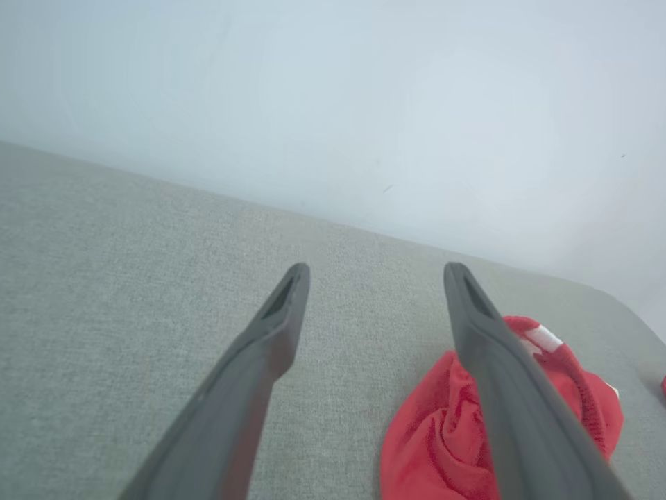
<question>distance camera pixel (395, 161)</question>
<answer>50.6 cm</answer>
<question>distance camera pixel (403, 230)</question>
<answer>58.0 cm</answer>
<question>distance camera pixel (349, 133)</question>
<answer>47.9 cm</answer>
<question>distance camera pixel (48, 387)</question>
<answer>16.6 cm</answer>
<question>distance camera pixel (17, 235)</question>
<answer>23.1 cm</answer>
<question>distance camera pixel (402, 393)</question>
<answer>22.0 cm</answer>
